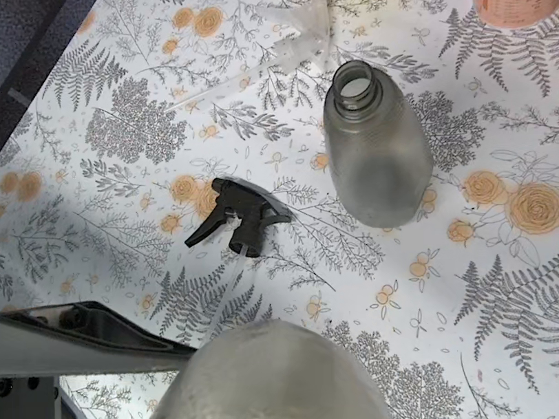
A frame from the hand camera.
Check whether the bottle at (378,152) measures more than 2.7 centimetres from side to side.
yes

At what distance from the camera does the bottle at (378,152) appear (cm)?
around 30.6 centimetres

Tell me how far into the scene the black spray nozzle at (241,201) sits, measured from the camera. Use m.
around 0.454 metres

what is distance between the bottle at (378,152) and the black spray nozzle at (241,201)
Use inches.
around 7.0 inches

